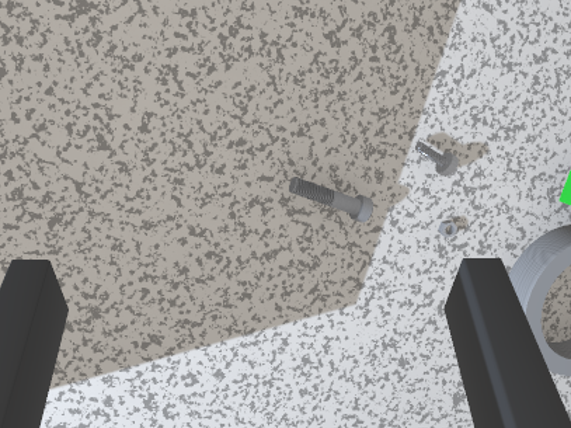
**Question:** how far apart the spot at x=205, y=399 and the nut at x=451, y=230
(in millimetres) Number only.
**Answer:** 187

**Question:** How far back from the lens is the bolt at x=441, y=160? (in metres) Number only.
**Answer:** 0.38

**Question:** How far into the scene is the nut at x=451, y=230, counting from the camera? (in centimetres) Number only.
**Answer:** 40

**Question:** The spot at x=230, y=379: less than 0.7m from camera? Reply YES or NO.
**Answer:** YES.

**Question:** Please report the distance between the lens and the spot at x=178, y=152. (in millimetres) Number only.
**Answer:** 339

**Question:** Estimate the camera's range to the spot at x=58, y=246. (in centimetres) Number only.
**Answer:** 33

